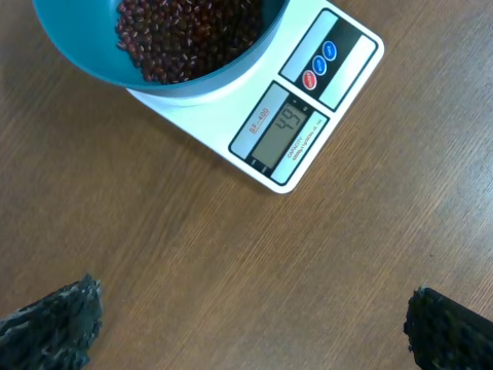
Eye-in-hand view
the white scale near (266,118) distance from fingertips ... 20 cm.
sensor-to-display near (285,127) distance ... 27 cm.
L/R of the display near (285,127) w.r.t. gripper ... Right.
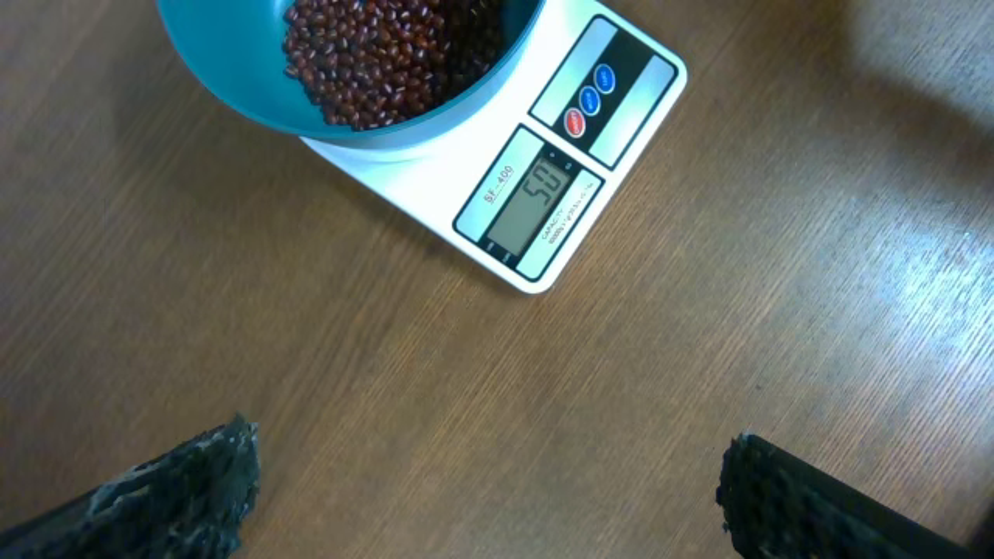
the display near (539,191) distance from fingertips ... 20 cm.
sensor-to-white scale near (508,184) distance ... 27 cm.
